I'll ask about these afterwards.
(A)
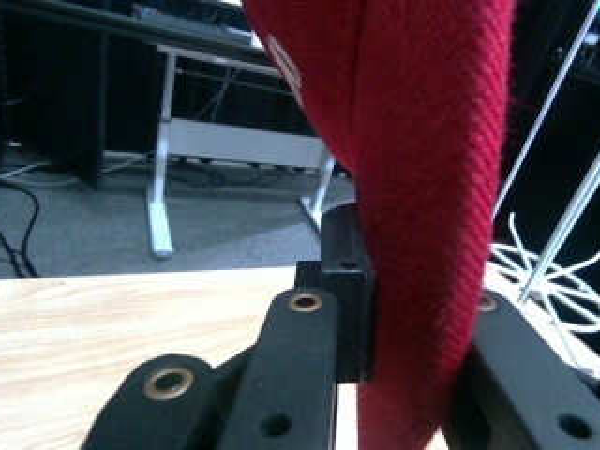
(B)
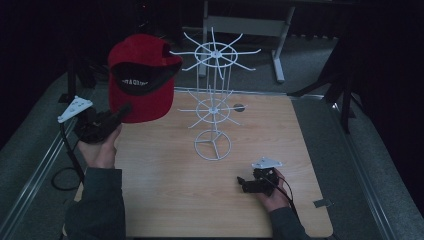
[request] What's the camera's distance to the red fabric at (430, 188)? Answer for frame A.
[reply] about 6.3 cm
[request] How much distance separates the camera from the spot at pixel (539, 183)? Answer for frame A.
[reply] about 137.1 cm
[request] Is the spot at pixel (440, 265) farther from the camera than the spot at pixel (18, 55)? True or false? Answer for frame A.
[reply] false
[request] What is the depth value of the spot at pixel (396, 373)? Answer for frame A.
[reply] about 7.7 cm
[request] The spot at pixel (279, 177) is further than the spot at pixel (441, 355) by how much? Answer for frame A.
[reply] about 226.3 cm
